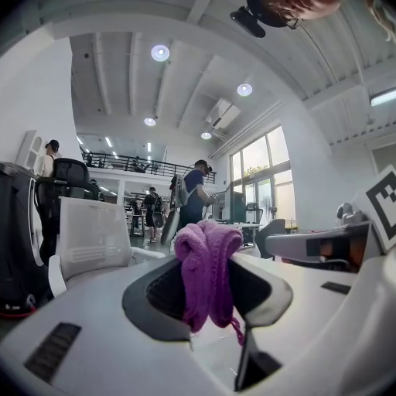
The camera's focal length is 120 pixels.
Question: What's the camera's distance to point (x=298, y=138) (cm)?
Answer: That's 273 cm.

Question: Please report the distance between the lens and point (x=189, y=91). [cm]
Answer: Close to 393 cm.

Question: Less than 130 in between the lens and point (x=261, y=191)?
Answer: No

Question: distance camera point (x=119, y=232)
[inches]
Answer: 28 in.

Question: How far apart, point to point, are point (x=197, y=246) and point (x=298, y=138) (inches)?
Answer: Best guess: 179 in.

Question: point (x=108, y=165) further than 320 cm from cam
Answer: Yes

